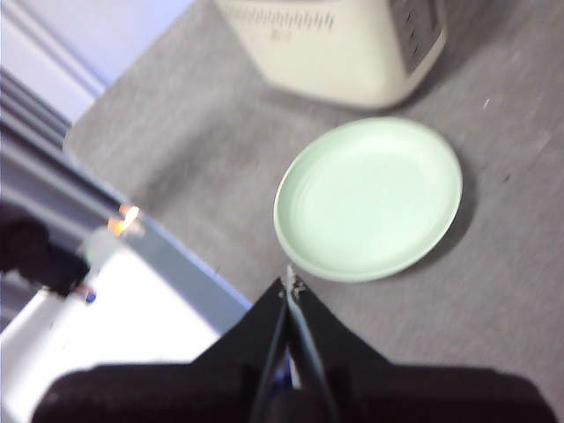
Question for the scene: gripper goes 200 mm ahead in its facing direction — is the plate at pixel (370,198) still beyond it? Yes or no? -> yes
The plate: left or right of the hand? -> right
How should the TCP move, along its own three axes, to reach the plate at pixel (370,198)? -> right: 90 mm, down: 72 mm, forward: 293 mm
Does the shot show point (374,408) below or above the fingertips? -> below
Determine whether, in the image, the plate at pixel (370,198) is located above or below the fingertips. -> above
